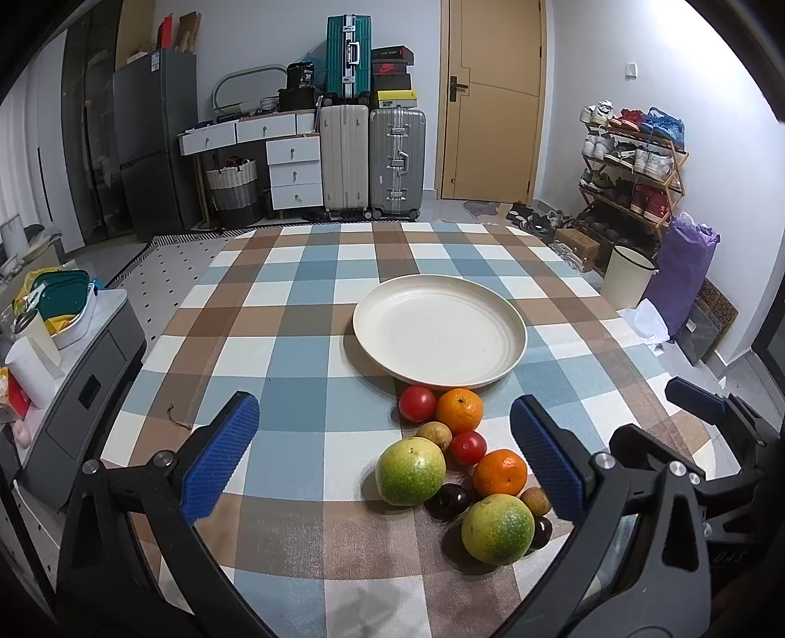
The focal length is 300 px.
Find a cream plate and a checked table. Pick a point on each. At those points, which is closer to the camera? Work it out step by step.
Cream plate: pixel (439, 334), depth: about 42.7 cm
Checked table: pixel (314, 305), depth: about 48.6 cm
Comparison: 42.7 < 48.6
Closer: cream plate
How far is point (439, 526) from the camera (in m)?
0.215
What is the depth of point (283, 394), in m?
0.337
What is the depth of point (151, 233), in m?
2.265
